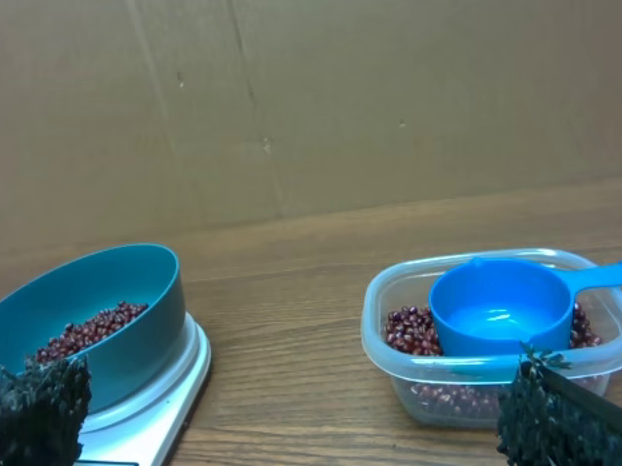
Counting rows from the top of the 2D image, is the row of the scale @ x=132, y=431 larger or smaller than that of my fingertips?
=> The row number is larger for the scale @ x=132, y=431.
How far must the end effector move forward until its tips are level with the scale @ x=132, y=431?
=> Around 5.9 in to go.
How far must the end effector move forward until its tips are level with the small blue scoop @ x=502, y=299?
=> Around 7.8 in to go.
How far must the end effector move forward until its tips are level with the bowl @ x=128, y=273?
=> Around 11.3 in to go.
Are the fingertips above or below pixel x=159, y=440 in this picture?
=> In the picture, the fingertips are above pixel x=159, y=440.
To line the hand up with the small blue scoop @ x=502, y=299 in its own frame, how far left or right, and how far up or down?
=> You'd move 5.8 in right and 4.5 in down.
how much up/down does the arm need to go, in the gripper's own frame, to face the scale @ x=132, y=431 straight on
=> Around 7.7 in down, I think.
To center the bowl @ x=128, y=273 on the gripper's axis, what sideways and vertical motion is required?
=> It's 6.7 in left and 5.7 in down.
